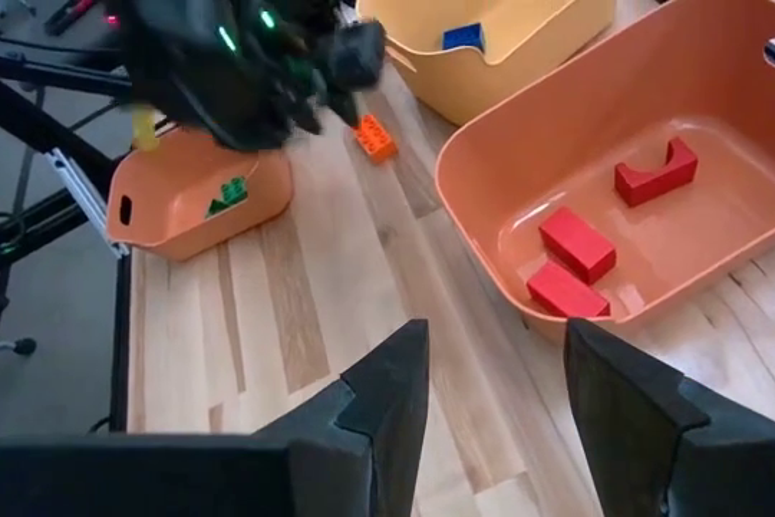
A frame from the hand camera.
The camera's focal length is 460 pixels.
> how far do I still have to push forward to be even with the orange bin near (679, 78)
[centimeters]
33.9 cm
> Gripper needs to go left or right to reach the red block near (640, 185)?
right
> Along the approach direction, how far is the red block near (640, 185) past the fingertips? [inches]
11.6 in
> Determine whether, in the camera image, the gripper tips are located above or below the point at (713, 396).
above
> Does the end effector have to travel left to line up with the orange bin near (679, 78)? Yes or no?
no
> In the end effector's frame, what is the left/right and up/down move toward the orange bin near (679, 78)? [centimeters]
right: 19.3 cm, up: 6.6 cm
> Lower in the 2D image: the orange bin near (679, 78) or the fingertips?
the fingertips
